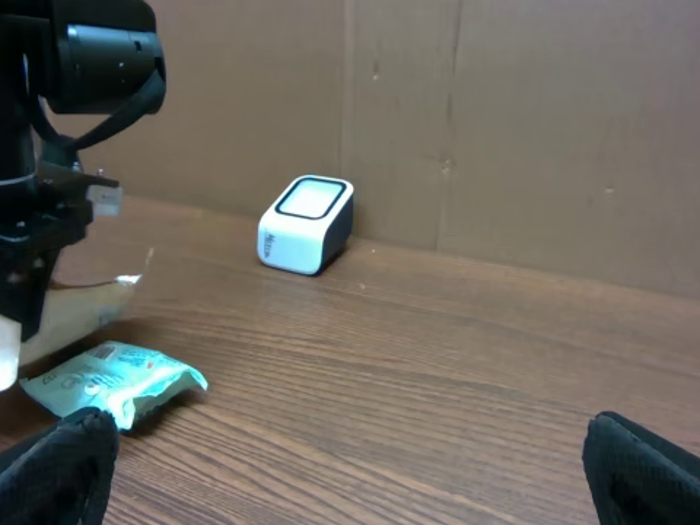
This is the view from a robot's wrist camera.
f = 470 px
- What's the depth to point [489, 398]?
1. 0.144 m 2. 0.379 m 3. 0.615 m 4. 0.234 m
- 2
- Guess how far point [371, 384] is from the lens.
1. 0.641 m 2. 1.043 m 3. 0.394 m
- 3
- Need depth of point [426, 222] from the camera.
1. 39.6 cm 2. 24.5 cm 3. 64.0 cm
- 3
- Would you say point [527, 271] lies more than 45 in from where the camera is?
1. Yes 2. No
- 2
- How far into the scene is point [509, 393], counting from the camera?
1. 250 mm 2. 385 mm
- 2
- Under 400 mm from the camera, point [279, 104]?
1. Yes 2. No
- 2
